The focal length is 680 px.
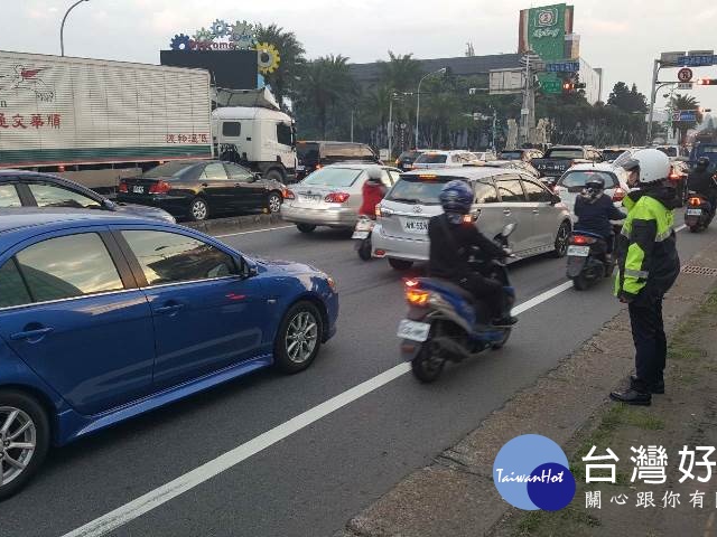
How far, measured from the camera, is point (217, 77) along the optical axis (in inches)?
1454

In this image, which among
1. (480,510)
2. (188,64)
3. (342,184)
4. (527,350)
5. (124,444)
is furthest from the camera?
(188,64)

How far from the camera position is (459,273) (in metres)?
5.61

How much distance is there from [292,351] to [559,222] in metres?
7.32

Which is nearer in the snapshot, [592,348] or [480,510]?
[480,510]

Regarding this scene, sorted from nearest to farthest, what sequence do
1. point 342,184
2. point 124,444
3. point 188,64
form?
point 124,444 → point 342,184 → point 188,64

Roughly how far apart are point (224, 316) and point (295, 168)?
2123cm

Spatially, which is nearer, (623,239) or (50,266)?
(50,266)

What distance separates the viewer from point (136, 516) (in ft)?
12.0

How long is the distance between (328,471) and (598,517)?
5.11 ft

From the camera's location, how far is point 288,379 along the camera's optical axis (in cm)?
573

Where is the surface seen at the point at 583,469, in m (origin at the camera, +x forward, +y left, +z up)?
(4.11, -1.35, -1.21)

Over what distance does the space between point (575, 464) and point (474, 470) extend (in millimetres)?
611

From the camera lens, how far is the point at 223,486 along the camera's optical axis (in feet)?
13.0

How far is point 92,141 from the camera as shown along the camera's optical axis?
18.6 metres

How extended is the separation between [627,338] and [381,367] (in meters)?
2.81

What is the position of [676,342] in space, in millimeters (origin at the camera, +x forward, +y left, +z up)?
(6797, -3160, -741)

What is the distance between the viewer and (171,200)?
14821 millimetres

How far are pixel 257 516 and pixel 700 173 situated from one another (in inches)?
594

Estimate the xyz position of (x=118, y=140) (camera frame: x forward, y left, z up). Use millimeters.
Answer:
(19293, 6832, 3646)

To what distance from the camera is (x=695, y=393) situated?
17.8 ft

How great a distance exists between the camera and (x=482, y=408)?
5.23 metres

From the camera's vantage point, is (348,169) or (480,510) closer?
(480,510)
